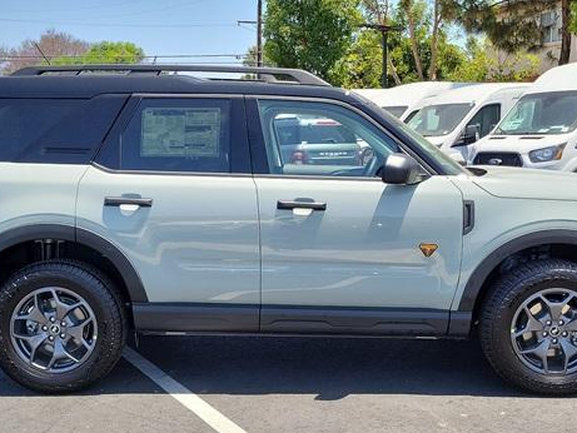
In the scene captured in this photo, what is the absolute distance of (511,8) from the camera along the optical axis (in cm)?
2240

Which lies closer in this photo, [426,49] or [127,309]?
[127,309]

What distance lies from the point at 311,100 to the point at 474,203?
3.87 feet

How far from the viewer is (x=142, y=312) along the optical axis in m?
4.40

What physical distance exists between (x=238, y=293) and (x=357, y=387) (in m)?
0.99

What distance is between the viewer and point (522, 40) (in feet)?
73.7

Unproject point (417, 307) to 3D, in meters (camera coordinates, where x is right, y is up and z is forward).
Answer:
(0.78, -0.55, 4.31)

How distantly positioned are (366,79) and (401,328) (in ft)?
102

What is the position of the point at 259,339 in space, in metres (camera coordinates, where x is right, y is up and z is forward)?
(-0.22, -0.96, 5.60)

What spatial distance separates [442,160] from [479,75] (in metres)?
26.5

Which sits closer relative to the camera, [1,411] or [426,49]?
[1,411]

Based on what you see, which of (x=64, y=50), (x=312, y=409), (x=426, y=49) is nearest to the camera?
(x=312, y=409)

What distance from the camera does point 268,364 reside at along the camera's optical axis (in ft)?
16.4

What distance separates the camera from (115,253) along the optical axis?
4.33 m

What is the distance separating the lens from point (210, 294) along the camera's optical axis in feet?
14.3

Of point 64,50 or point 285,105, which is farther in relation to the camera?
point 64,50

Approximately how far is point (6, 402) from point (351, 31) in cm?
2797

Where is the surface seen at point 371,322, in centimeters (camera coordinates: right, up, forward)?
(50, -64, 431)

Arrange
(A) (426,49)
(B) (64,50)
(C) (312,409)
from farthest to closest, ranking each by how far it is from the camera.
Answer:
1. (B) (64,50)
2. (A) (426,49)
3. (C) (312,409)

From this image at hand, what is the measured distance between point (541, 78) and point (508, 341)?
30.1ft

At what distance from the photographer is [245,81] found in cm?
458

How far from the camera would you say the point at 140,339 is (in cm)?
561

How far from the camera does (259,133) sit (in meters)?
4.41
